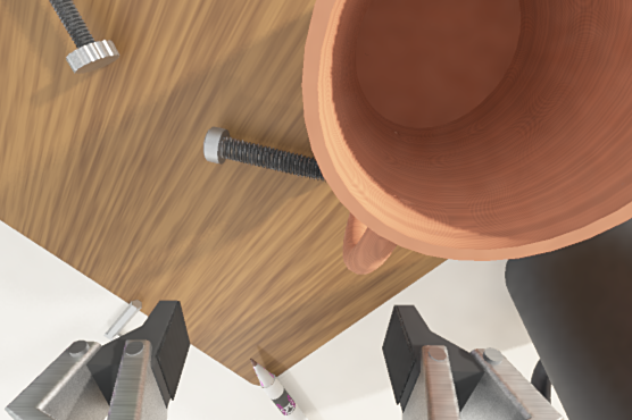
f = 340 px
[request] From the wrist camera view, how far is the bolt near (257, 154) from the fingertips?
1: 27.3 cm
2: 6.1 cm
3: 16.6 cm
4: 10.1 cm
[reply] 4
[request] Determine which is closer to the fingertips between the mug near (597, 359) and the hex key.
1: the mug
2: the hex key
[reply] 1
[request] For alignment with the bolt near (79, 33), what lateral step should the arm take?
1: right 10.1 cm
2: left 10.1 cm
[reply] 2
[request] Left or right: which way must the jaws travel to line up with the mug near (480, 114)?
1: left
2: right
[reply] 2
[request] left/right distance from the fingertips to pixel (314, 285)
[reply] Right 1.8 cm.
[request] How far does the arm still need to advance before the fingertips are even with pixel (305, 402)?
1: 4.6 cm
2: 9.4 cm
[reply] 2
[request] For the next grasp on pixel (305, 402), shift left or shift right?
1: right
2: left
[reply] 1
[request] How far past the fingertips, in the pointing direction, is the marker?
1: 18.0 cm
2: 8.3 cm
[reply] 2
